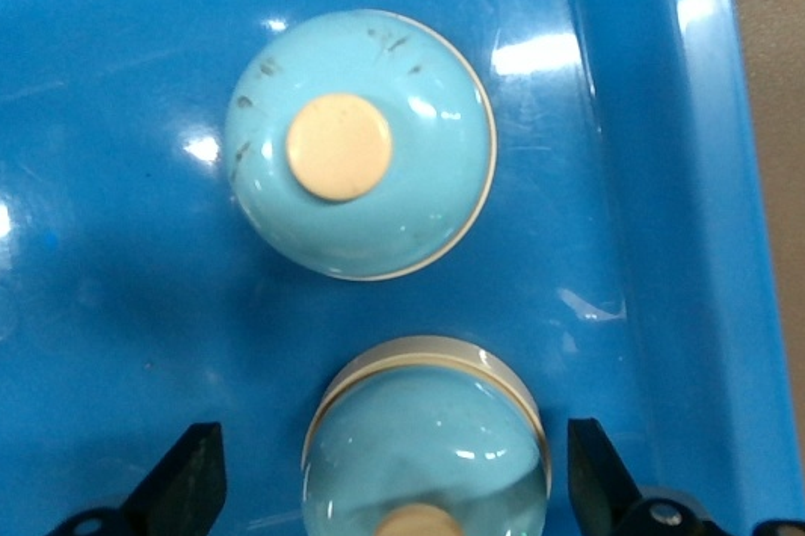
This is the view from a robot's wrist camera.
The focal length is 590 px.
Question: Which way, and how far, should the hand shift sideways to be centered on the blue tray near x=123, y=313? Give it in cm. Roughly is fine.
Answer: Left 7 centimeters.

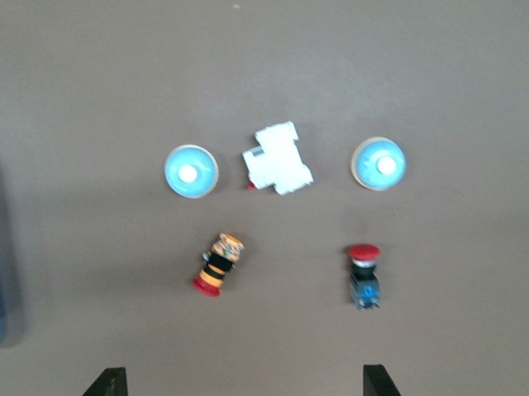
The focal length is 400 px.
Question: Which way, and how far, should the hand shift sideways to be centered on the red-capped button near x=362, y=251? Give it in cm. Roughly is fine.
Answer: Right 13 centimeters.

